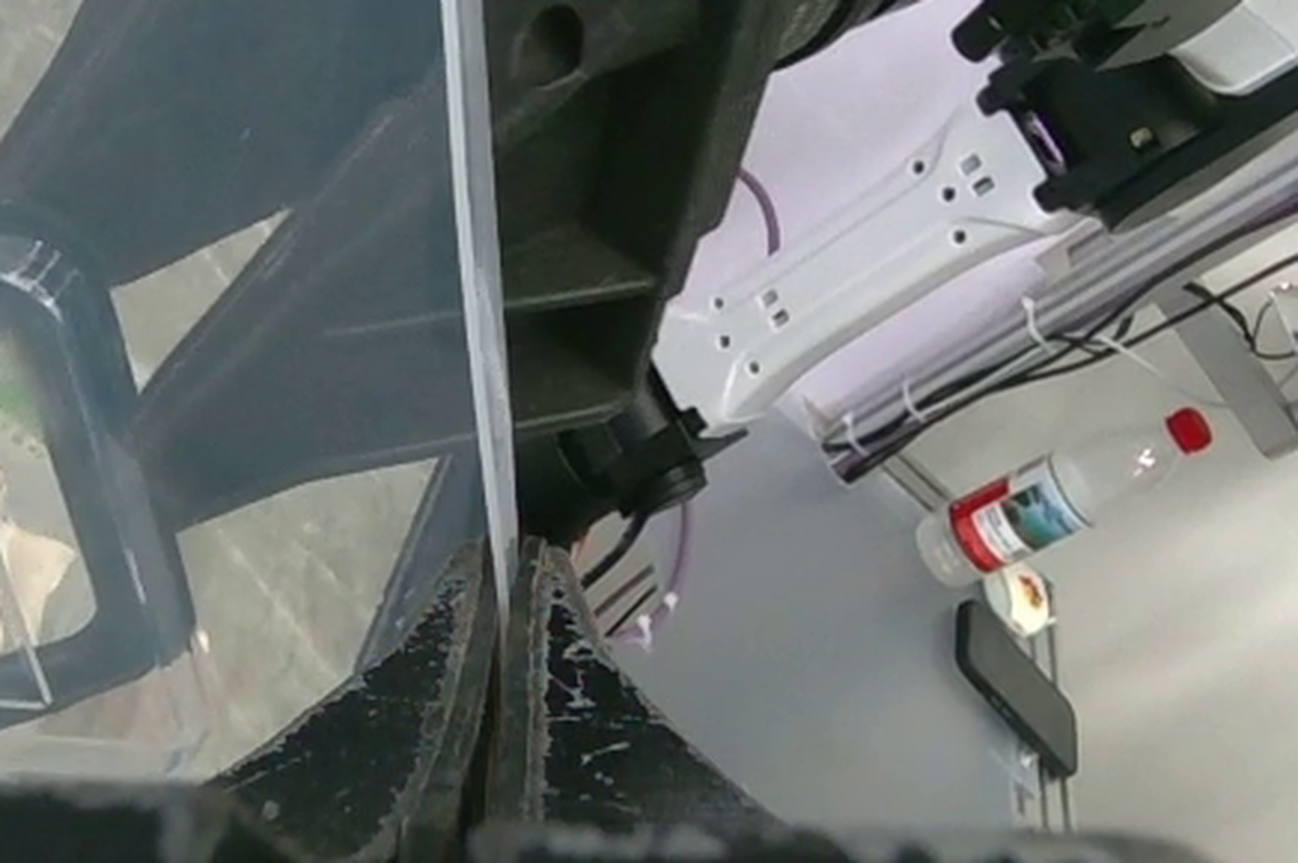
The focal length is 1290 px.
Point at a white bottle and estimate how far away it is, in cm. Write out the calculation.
Position in the image: (1052, 498)
Opposite edges: (926, 562), (1204, 418)
Size in pixels = √((1204 − 926)² + (562 − 418)²) = 313 px
Actual size ≈ 22.9 cm
Depth = focal length × actual size ÷ size in pixels = 1290 × 22.9 ÷ 313 = 94.4 cm
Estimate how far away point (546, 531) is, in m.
0.684
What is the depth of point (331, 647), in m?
0.596
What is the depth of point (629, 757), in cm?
8.4
